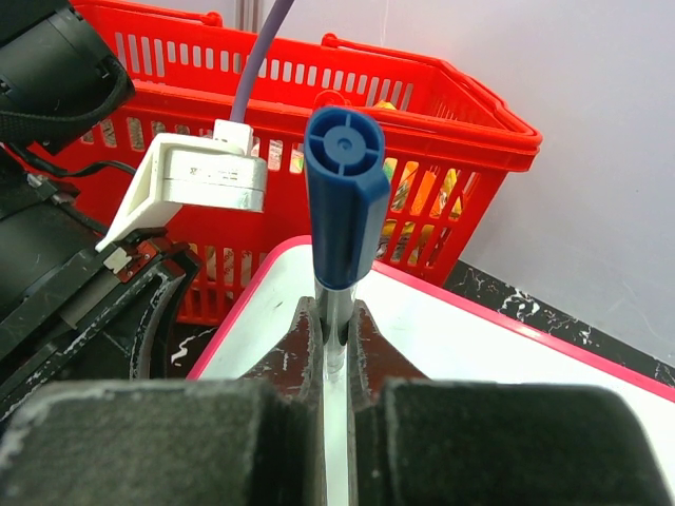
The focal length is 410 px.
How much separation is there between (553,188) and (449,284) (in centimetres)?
17.1

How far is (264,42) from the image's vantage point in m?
0.203

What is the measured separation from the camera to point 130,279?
0.548 ft

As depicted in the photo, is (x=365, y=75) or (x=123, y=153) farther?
(x=365, y=75)

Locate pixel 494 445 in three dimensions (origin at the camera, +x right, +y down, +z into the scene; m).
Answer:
(0.012, 0.014, 0.031)

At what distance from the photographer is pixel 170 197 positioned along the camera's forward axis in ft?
0.549

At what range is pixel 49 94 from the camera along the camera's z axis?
0.579ft

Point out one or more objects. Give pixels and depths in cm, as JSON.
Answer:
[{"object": "marker", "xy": [343, 200], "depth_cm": 6.3}, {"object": "board", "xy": [475, 348], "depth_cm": 19.0}]

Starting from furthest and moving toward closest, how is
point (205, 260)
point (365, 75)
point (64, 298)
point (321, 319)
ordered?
point (365, 75), point (205, 260), point (64, 298), point (321, 319)

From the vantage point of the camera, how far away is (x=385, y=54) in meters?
0.513

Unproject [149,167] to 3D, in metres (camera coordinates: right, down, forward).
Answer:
(-0.076, -0.036, 0.163)

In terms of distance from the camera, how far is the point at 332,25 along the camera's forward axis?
1.931 feet

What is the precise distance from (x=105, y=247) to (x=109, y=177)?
0.515 ft

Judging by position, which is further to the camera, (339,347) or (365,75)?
(365,75)

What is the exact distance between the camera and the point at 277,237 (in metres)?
0.331

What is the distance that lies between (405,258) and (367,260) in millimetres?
265

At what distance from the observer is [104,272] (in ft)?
0.541

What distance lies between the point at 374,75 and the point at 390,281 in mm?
402
